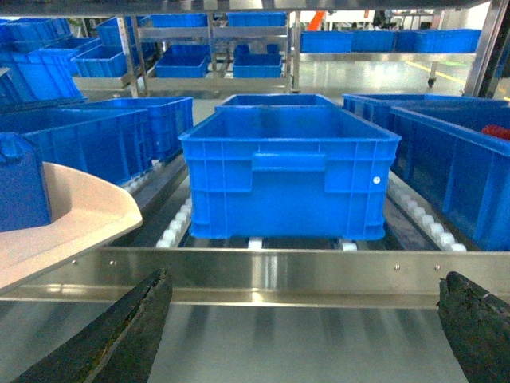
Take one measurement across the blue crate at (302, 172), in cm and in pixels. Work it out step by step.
Physical size ≈ 28.9 cm
Edges: (189, 171), (387, 174)
Size in pixels = √((387 − 189)² + (174 − 171)²) = 198 px
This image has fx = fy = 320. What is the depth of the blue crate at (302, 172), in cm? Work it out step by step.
Distance from the camera = focal length × physical size ÷ size in pixels = 320 × 28.9 ÷ 198 = 46.7 cm
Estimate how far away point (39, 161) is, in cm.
30.4
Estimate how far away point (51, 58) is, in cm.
112.3
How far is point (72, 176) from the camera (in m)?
0.34
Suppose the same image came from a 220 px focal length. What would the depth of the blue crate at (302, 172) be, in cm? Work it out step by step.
Distance from the camera = focal length × physical size ÷ size in pixels = 220 × 28.9 ÷ 198 = 32.1 cm
